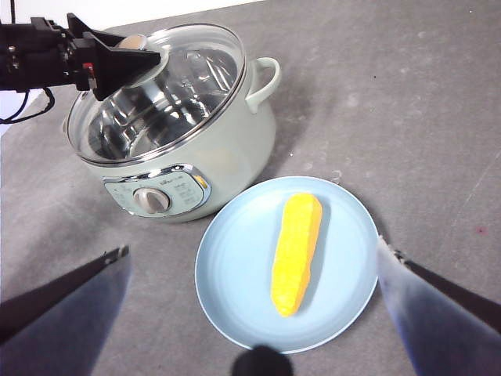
For the TCP to reach the plate located at [236, 291], what translation is needed in the TCP frame?
=> The TCP reaches the plate located at [236, 291] after a tool-frame translation of 0.9in left, 6.8in down and 7.9in forward.
What left-right shift would put the TCP in line with the steamer located at [228, 150]?
=> The off-center distance of the steamer located at [228, 150] from the gripper centerline is 1.2in left.
Is the pointing axis of your fingers within 2in of the corn located at [297, 251]?
=> no
How far forward must the end effector still travel before its fingertips draw even with the corn located at [297, 251]?
=> The approach depth from the fingertips to the corn located at [297, 251] is about 7.5in.
how far ahead of the gripper tips is the steamer located at [228, 150] along its axis
=> The approach-axis offset between the TCP and the steamer located at [228, 150] is 10.6in.
